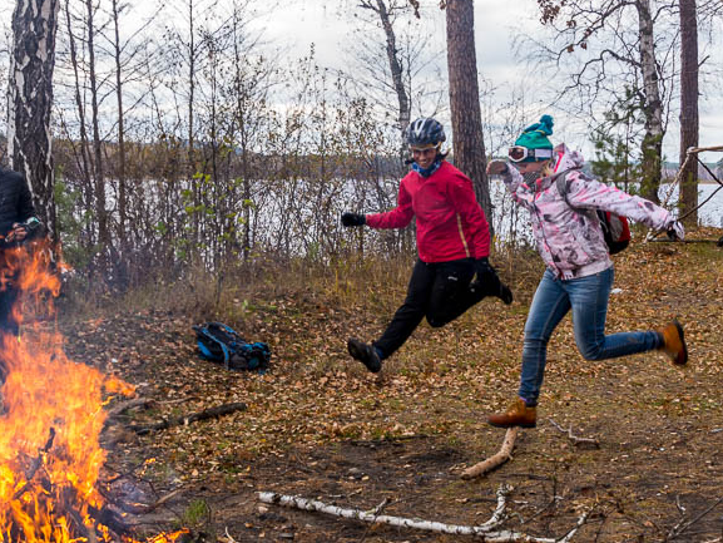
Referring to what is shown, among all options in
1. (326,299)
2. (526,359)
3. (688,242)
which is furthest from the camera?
(688,242)

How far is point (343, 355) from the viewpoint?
10223mm

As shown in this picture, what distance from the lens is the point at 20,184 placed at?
21.7 ft

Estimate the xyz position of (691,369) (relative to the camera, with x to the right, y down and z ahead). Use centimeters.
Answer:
(353, 105, 900)

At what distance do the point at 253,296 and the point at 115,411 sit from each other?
4.15 meters

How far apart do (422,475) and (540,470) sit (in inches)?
33.2

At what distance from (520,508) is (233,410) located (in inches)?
144

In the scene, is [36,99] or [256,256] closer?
[36,99]

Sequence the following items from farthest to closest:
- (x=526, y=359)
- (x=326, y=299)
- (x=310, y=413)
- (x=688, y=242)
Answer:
(x=688, y=242) > (x=326, y=299) > (x=310, y=413) > (x=526, y=359)

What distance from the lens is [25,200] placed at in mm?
6657

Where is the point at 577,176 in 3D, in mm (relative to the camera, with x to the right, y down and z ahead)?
(1418, -627, 5521)

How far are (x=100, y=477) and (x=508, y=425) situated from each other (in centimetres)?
298

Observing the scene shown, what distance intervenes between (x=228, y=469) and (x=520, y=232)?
10368mm

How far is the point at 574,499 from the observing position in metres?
5.28

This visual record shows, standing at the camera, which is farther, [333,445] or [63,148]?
[63,148]

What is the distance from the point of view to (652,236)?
1746 centimetres

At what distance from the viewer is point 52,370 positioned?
19.0 ft

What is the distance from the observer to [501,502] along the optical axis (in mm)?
5145

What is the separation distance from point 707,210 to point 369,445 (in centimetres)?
1555

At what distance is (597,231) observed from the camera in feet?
18.2

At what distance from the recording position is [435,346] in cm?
1059

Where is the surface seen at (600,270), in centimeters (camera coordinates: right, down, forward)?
(159, -1, 556)

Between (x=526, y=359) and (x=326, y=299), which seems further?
(x=326, y=299)
